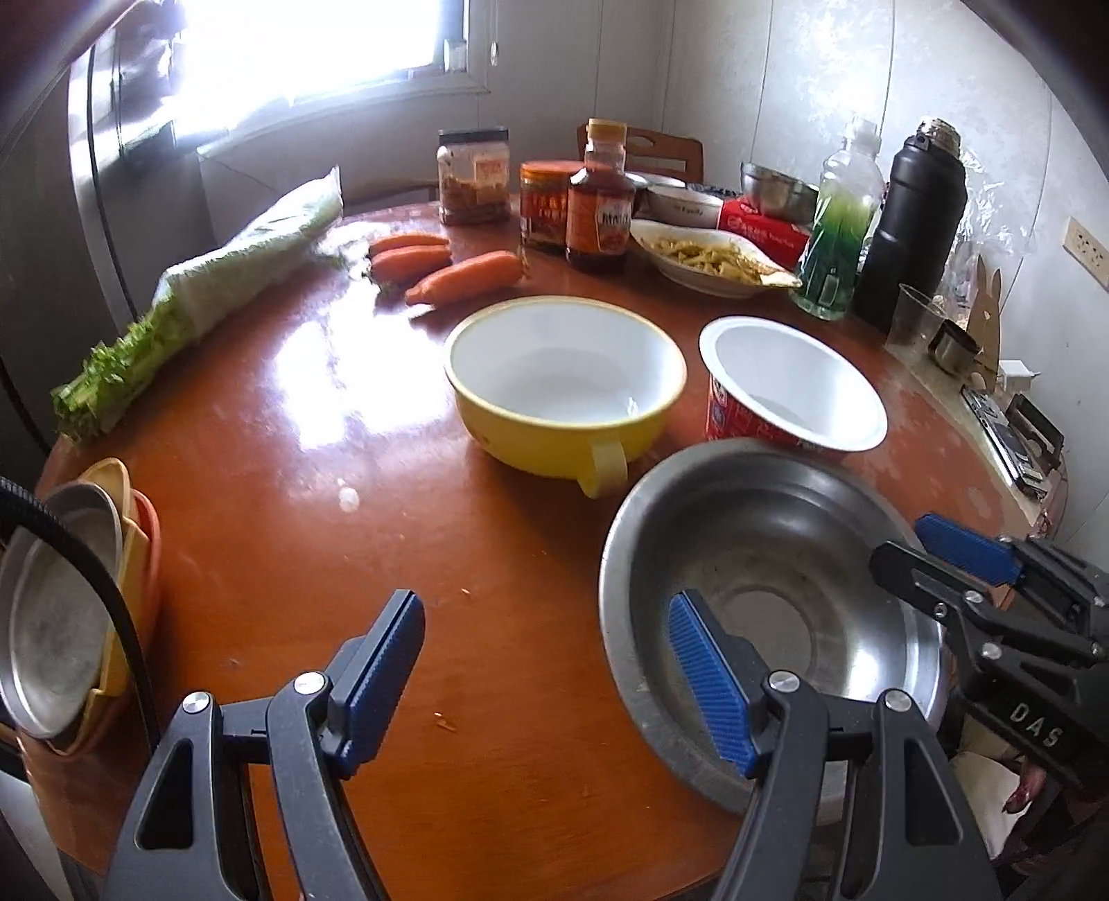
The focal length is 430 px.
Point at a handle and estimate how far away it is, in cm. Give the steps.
Position in the image: (604, 469)
Endpoints: (598, 442), (606, 494)
Size in pixels = √((606 − 598)² + (494 − 442)²) = 53 px
Real size ≈ 2.0 cm
Distance = focal length × real size ÷ size in pixels = 430 × 2.0 ÷ 53 = 16.2 cm
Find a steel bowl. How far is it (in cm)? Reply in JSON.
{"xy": [770, 590], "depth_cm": 16.4}
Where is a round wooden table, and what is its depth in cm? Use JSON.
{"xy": [312, 500], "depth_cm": 18.6}
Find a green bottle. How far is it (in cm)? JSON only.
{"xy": [836, 236], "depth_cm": 29.3}
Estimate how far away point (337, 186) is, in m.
0.403
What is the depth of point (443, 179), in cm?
44.6
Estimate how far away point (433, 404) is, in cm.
23.4
